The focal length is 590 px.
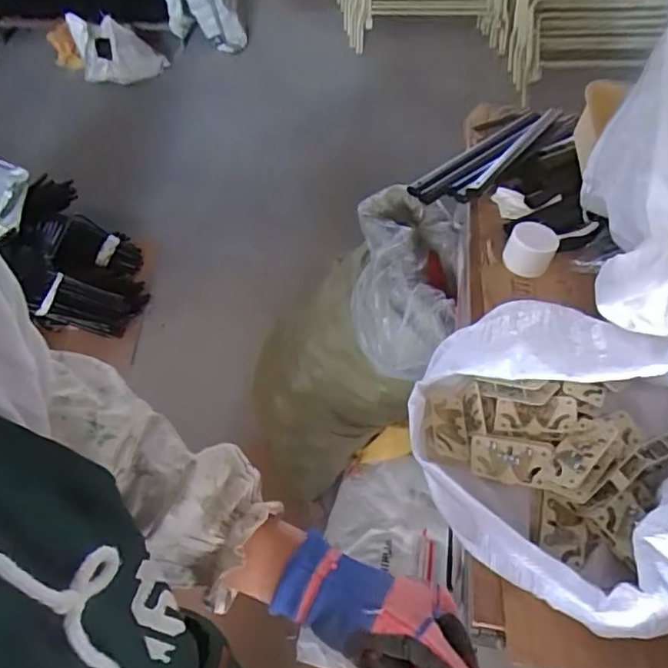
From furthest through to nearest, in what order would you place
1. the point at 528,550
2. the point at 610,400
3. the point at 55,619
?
the point at 610,400
the point at 528,550
the point at 55,619

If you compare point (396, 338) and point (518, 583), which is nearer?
point (518, 583)

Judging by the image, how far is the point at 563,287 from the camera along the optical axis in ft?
2.66

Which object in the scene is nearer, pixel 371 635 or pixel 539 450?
pixel 371 635

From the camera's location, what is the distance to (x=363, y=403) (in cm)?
132.7

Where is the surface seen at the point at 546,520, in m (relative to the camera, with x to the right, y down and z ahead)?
(0.202, 0.178, 0.558)

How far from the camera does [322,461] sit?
1436mm

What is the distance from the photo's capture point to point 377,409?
1330 mm

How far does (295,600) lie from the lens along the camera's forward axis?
398 mm

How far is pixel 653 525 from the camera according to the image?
0.45m

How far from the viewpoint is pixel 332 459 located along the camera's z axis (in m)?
1.42

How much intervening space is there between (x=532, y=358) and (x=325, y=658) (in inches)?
38.61

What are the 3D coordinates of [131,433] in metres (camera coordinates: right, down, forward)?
(-0.144, 0.071, 0.419)

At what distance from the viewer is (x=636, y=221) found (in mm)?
764

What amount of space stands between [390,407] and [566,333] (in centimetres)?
73.8

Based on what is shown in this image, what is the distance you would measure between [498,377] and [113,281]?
1.81m

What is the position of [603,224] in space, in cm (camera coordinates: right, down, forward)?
(39.6, -16.2, 85.6)

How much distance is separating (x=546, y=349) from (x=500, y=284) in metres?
0.27

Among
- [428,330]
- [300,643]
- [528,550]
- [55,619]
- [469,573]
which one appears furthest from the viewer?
[300,643]

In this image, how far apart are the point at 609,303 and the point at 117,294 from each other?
1786 mm

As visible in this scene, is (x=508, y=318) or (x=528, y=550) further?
(x=508, y=318)

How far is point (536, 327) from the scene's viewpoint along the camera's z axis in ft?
2.02

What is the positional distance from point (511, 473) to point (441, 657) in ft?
0.86
